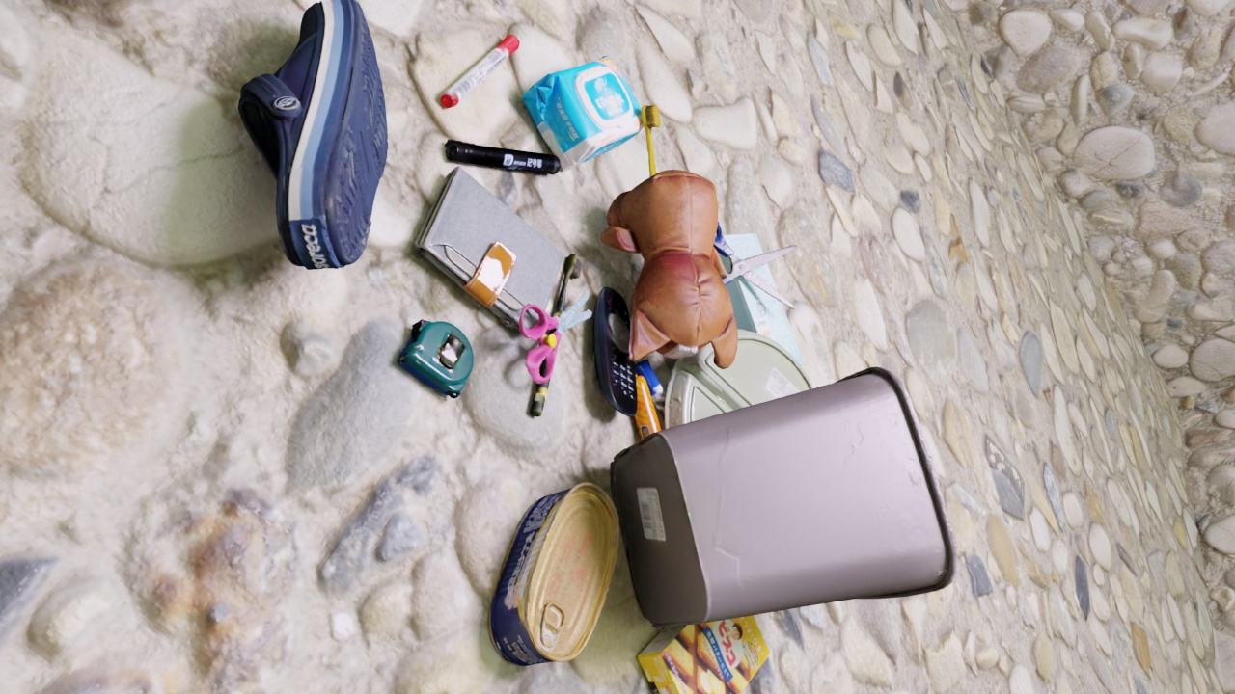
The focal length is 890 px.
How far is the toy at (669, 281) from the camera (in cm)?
88.3
